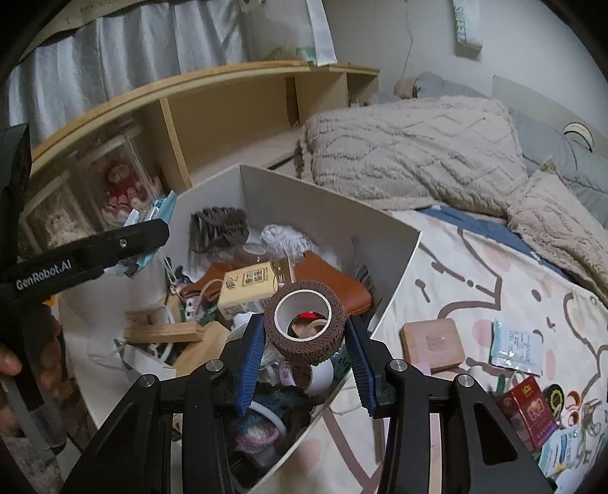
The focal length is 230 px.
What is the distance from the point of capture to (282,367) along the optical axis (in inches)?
7.41

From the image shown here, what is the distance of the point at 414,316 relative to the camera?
0.274 meters

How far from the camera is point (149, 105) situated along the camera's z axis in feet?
1.045

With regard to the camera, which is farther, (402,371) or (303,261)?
(303,261)

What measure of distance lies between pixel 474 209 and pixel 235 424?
1.964ft

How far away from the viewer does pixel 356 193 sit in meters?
0.419

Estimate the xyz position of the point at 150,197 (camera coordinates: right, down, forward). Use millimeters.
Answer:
(-350, -145, 431)

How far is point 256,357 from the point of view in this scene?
96mm

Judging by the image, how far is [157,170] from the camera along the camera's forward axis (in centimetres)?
44.7

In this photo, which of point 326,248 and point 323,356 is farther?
point 326,248

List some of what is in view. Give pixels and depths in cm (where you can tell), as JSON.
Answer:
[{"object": "brown tape roll", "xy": [304, 323]}, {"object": "bed sheet", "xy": [475, 274], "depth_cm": 30.6}]

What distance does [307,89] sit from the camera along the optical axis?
0.792m

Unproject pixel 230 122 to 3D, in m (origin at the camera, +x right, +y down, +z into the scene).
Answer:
(-0.263, -0.490, 0.689)

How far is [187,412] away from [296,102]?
1.116 metres

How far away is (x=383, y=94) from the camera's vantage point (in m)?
0.619

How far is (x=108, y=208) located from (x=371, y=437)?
620 mm

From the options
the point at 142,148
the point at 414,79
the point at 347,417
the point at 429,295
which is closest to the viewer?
the point at 347,417

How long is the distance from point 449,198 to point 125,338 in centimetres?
61.6
